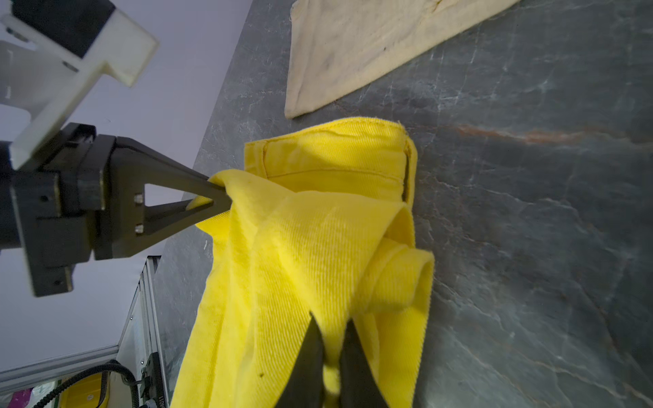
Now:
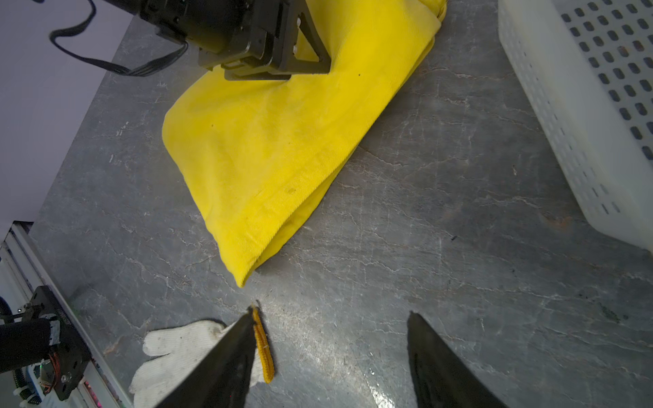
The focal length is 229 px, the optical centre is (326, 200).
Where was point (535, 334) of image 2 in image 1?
out of view
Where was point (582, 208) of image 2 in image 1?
out of view
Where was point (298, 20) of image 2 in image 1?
moved
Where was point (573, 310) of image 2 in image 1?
out of view
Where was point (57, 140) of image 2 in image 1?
hidden
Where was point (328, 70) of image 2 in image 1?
moved
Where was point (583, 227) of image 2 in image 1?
out of view
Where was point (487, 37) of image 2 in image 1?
out of view
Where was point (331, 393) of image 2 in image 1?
out of view
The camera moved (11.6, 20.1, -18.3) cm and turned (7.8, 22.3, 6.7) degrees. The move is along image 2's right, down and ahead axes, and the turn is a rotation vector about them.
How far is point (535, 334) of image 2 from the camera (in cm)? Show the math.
In image 1: out of view, so can't triangulate
Depth by eye: about 17.7 cm
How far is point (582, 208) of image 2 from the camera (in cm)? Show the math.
In image 1: out of view, so can't triangulate
Depth by eye: about 17.4 cm
